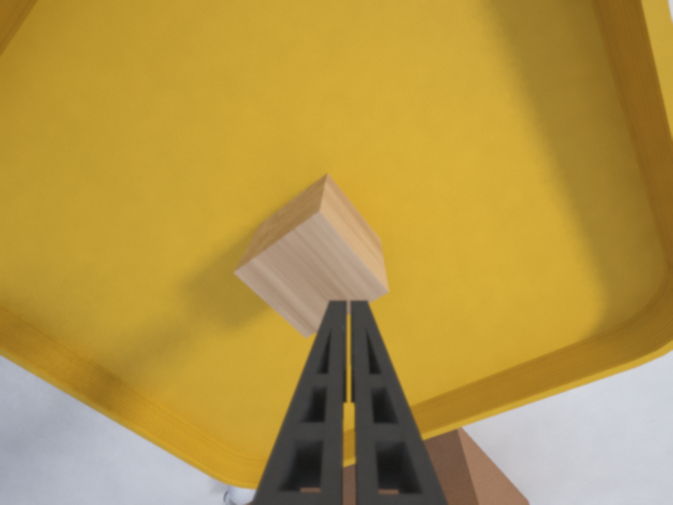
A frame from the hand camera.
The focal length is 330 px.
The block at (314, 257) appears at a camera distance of 11 cm.
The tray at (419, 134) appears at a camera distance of 13 cm.
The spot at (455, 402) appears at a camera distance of 20 cm.
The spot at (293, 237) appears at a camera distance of 11 cm.
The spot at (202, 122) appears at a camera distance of 13 cm.
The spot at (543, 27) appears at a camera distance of 11 cm.
